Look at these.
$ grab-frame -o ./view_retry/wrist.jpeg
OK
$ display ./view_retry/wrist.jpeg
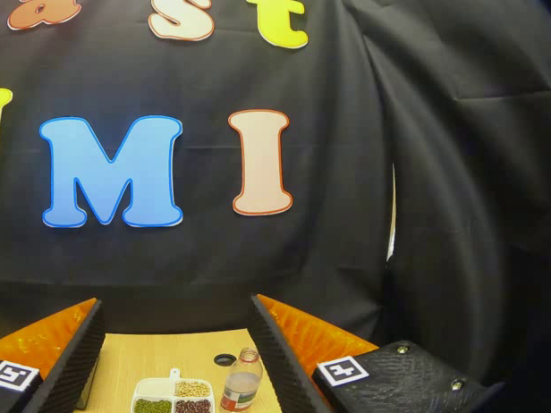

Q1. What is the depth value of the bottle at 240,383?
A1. about 14.7 inches

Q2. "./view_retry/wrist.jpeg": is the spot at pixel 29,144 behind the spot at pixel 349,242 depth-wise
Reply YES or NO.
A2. NO

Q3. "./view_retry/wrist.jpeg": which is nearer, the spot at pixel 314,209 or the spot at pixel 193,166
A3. the spot at pixel 193,166

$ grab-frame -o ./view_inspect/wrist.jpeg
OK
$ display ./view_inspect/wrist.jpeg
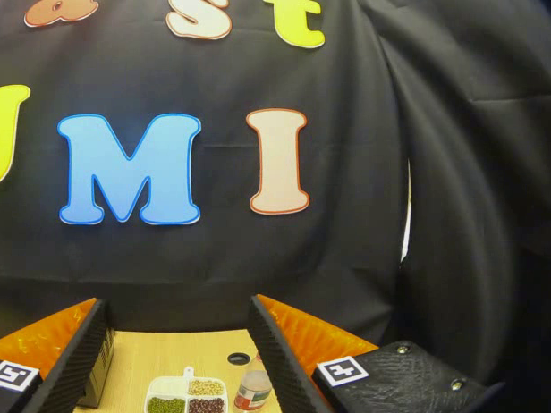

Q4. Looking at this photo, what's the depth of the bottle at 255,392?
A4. about 14.8 inches

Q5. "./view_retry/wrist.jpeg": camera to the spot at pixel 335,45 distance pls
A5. about 29.7 inches

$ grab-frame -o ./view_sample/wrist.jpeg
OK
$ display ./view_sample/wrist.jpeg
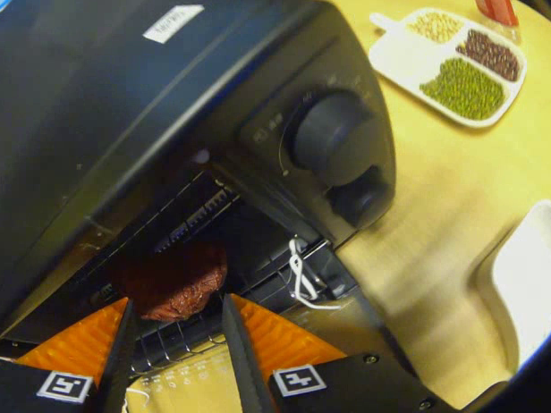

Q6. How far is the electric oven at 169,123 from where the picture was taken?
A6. about 2.9 inches

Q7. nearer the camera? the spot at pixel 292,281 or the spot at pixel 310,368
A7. the spot at pixel 310,368

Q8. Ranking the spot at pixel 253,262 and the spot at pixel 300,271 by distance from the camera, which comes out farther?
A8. the spot at pixel 253,262

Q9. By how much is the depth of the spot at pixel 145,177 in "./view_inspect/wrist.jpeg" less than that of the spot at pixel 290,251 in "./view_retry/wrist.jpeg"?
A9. 7.0 inches

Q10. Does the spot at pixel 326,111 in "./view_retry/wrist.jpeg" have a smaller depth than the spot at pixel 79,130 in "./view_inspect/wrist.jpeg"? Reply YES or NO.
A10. NO

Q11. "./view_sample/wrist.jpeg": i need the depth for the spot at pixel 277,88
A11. about 3.1 inches

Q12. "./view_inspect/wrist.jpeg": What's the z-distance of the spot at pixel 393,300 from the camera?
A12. about 31.0 inches

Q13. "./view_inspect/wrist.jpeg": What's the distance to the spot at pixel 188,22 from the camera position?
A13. about 22.6 inches

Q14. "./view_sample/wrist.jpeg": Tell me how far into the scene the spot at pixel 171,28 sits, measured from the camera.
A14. about 4.2 inches

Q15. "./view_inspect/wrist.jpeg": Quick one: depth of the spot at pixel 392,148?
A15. about 30.3 inches

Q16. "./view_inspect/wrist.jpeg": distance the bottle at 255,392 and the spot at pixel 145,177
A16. about 21.1 inches

